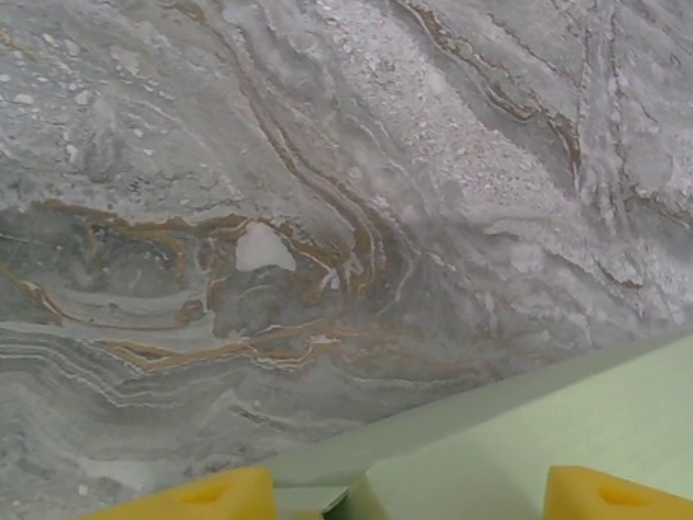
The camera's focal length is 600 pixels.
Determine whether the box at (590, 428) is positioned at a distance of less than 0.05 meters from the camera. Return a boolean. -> false
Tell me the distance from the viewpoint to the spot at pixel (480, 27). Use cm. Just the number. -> 30.8
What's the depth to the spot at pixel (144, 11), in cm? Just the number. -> 21.1
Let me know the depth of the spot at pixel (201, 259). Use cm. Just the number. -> 19.6
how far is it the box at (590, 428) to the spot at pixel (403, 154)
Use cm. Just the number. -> 16.6
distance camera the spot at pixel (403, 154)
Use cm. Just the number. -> 25.5
